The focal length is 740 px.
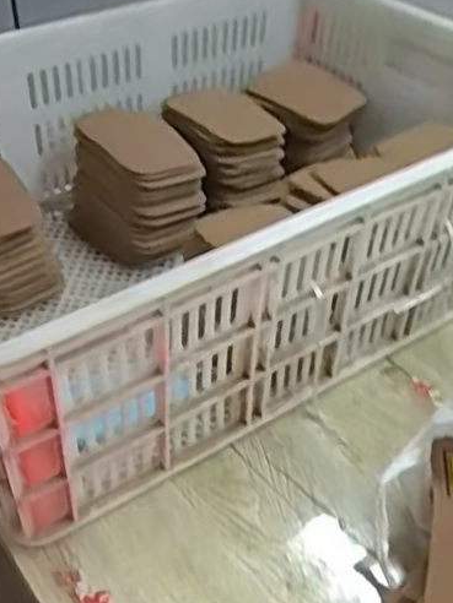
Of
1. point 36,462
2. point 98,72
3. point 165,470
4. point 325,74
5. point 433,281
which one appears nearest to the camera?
point 36,462

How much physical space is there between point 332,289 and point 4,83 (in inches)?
16.19

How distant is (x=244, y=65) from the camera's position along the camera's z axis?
37.56 inches

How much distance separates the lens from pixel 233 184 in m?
0.832

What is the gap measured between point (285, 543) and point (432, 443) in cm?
12.5

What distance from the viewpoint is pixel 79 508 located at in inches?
20.39

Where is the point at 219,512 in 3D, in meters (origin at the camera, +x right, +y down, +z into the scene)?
(-0.005, 0.158, 0.540)

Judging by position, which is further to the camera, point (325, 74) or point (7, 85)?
point (325, 74)

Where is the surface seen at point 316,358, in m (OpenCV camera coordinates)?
(0.074, 0.049, 0.626)

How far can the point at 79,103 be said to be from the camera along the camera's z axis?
837 mm

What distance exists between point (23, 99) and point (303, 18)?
0.367m

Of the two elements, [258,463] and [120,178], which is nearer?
[258,463]

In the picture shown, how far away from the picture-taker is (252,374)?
566 millimetres

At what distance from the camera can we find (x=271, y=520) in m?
0.537

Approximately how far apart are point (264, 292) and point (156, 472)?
160 millimetres

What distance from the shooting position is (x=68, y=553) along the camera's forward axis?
50.1 cm

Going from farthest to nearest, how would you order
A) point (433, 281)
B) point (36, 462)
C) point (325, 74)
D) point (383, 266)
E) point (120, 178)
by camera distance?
point (325, 74) > point (120, 178) > point (433, 281) > point (383, 266) > point (36, 462)

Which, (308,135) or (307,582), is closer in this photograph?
(307,582)

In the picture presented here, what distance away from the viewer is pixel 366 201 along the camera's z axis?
1.745 feet

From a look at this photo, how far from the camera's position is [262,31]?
956 millimetres

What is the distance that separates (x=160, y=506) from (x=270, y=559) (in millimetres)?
91

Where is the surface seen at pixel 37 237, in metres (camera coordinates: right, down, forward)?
(-0.170, -0.056, 0.674)

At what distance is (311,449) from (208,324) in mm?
162
